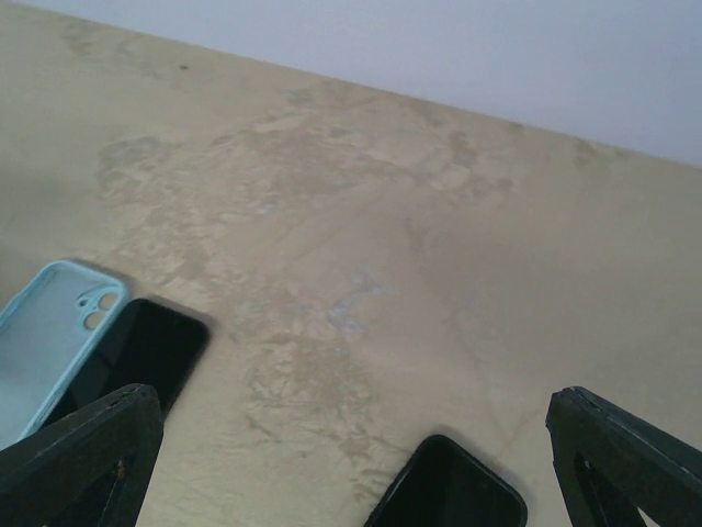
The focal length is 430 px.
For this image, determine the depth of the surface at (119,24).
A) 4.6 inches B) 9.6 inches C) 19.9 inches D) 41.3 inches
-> C) 19.9 inches
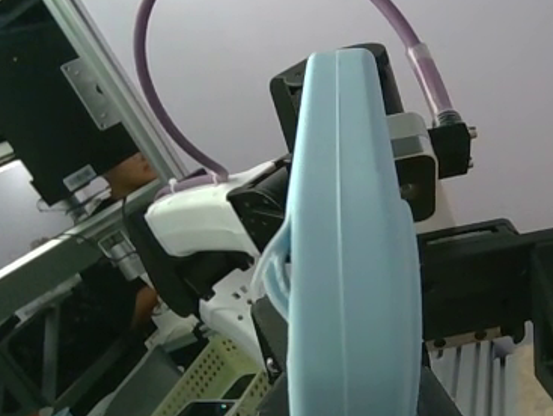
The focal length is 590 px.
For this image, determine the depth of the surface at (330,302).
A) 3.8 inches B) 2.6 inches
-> B) 2.6 inches
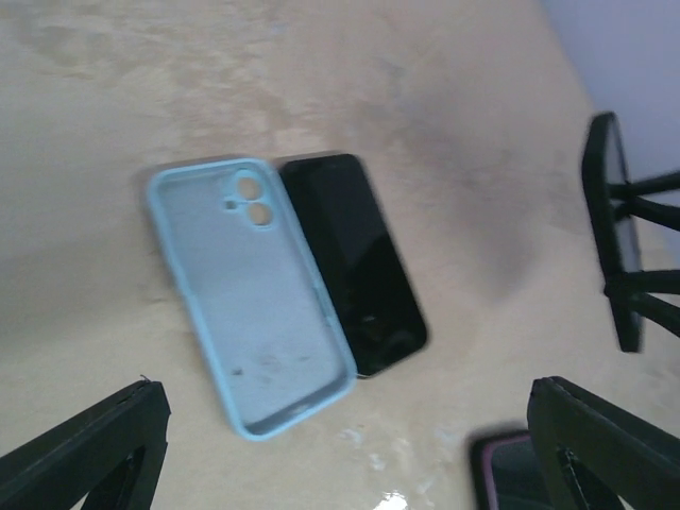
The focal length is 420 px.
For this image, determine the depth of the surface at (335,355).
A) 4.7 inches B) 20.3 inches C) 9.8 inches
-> C) 9.8 inches
